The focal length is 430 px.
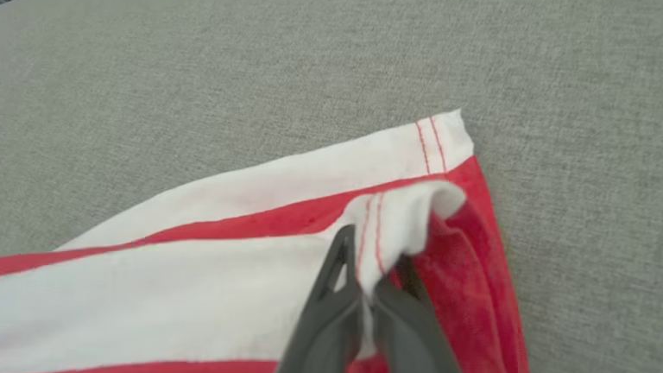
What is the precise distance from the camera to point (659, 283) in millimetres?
111

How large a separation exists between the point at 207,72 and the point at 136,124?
0.047 metres

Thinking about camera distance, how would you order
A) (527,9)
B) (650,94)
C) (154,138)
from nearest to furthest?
(650,94) → (527,9) → (154,138)

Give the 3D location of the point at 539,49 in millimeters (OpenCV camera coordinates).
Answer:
(81, -53, 163)

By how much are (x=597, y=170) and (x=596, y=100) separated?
0.029 m

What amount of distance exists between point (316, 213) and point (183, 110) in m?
0.110

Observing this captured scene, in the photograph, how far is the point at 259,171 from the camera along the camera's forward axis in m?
0.171

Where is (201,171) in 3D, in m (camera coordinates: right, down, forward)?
(-0.058, -0.006, 0.196)

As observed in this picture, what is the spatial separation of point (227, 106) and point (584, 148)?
0.511 ft

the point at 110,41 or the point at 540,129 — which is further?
the point at 110,41

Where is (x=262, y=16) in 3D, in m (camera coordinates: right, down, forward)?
(-0.038, -0.093, 0.241)

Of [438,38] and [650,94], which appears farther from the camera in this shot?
[438,38]

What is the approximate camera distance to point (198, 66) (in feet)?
0.782

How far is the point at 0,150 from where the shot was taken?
0.281 m

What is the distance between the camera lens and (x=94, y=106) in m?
0.258

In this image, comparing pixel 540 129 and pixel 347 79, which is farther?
pixel 347 79

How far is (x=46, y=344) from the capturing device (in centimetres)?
14.5

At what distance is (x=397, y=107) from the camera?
17.3cm

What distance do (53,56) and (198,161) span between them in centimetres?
20.1

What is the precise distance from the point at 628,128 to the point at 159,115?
0.211 metres

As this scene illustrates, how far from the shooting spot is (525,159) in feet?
0.467

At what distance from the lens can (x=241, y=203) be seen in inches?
6.60

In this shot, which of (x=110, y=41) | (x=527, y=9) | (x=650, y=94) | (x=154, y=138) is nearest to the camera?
(x=650, y=94)
